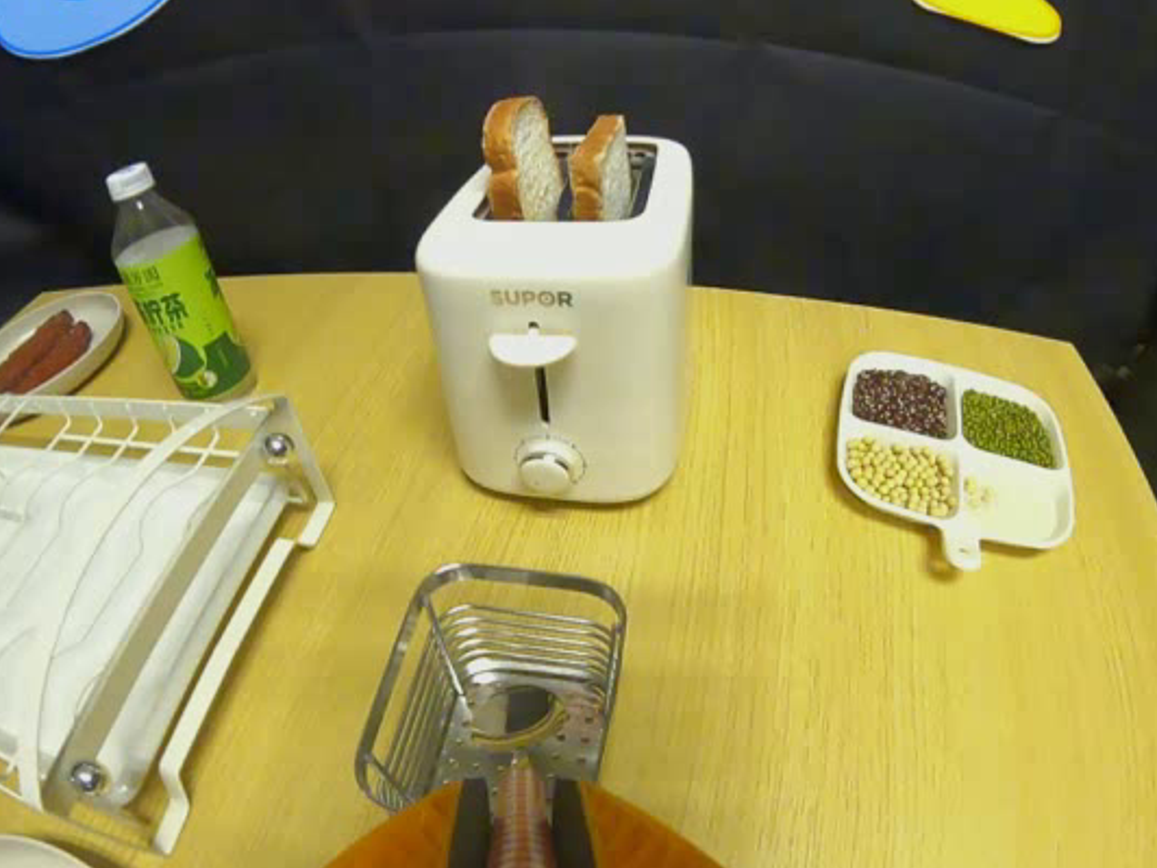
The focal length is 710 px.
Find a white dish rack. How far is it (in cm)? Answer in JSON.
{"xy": [22, 579], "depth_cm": 36.6}
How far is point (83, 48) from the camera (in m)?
0.451
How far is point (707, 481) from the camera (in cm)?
38.9
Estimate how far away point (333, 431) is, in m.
0.454
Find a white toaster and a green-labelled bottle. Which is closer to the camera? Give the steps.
White toaster: pixel (555, 292), depth ≈ 27.9 cm
Green-labelled bottle: pixel (168, 275), depth ≈ 39.7 cm
Compare the depths: 27.9 < 39.7
Closer to the camera: white toaster
